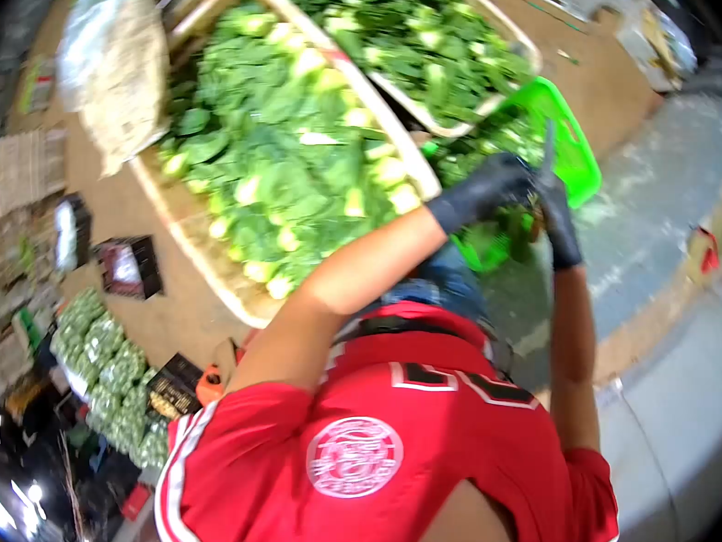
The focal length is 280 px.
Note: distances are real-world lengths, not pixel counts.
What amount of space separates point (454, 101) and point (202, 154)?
0.652m

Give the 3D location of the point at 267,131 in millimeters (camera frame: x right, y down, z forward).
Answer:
(-185, -279, 494)

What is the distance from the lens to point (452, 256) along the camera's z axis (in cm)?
73.2

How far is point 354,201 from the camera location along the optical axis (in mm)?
504

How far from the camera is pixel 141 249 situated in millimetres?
1389

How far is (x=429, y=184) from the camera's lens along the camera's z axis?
0.440 m

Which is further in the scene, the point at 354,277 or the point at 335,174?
the point at 335,174

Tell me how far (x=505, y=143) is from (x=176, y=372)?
2.508 metres

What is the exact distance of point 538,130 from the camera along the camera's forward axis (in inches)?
37.47

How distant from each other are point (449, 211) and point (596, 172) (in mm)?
973

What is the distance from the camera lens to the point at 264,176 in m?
0.517

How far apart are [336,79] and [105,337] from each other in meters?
2.711

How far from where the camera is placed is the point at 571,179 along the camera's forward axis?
0.846 m

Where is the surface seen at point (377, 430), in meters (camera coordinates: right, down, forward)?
(0.011, 0.103, 0.163)

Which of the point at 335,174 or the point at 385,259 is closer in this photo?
the point at 385,259

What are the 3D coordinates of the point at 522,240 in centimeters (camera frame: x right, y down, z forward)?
(23.9, -4.4, 36.9)

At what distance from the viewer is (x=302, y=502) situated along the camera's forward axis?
0.116 m

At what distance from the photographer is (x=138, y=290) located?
4.843 feet

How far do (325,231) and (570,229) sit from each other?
1.438 feet

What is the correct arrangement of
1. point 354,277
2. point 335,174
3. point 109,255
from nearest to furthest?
point 354,277
point 335,174
point 109,255

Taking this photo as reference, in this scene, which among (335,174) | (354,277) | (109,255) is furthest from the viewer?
(109,255)

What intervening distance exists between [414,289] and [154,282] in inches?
72.62
